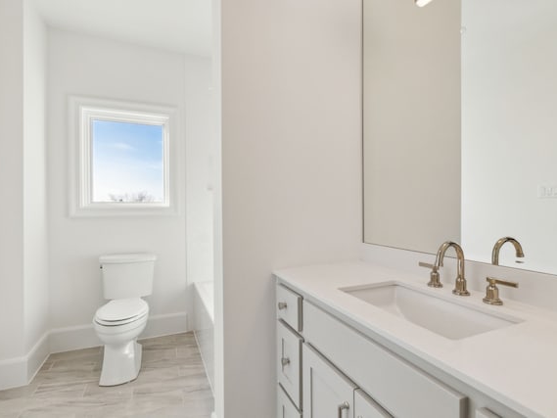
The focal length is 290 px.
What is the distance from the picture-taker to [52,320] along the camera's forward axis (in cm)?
232

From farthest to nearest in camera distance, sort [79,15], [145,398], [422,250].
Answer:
1. [79,15]
2. [145,398]
3. [422,250]

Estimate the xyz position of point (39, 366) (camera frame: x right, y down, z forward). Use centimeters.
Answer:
(-173, 114, 209)

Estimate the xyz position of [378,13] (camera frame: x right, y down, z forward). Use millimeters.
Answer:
(491, -966, 1468)

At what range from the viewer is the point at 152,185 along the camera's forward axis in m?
2.71

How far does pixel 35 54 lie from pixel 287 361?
2.60 m

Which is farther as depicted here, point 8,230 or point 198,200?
point 198,200

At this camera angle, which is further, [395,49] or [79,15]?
[79,15]

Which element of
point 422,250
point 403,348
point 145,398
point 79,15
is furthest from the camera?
point 79,15

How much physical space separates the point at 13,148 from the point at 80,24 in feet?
3.69

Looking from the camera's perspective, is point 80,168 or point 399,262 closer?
point 399,262

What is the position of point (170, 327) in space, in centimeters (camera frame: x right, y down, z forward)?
(-98, 107, 264)

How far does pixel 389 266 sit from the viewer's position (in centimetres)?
139

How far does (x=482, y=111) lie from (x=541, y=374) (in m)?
0.84

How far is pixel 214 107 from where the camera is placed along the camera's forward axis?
1.36 meters

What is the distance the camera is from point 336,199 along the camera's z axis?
4.91 ft

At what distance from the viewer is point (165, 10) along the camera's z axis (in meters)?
2.10

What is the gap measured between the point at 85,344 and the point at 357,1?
10.1ft

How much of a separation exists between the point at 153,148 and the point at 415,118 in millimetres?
2260

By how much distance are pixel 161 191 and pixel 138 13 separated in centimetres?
140

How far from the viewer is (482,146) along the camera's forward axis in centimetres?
104

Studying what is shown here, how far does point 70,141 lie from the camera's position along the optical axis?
2348 mm

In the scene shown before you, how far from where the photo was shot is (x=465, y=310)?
3.03 feet
